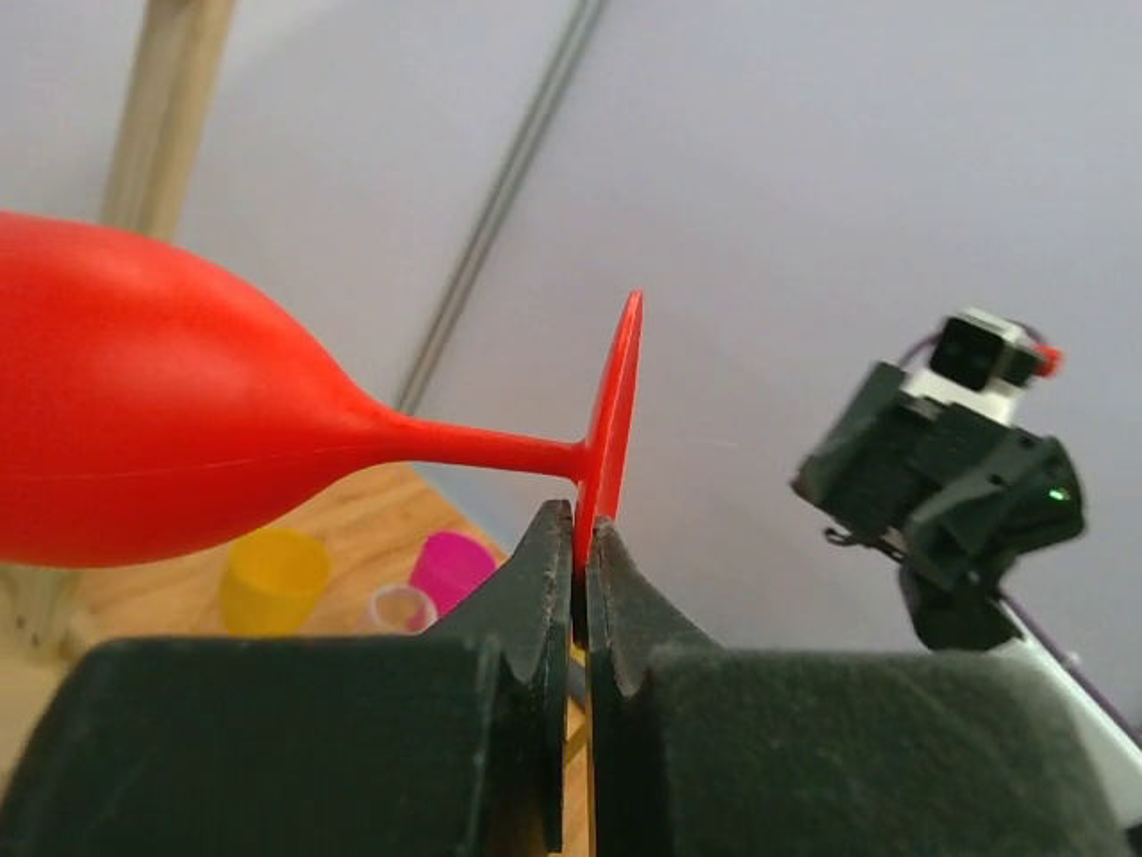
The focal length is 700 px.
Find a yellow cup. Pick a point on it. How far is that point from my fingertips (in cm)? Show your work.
Where the fingertips would meet: at (578, 521), depth: about 14.9 cm
Yellow cup: at (275, 597), depth: about 56.5 cm
Forward = object depth - fingertip depth = 56.5 - 14.9 = 41.6 cm
Right of the fingertips: about -24.9 cm
Down from the fingertips: about 11.4 cm
Straight-line distance = sqrt(forward^2 + right^2 + down^2) = sqrt(41.6^2 + (-24.9)^2 + 11.4^2) = 49.8 cm
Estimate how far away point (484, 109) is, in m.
0.883
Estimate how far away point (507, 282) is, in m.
1.028
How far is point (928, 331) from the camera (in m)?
0.776
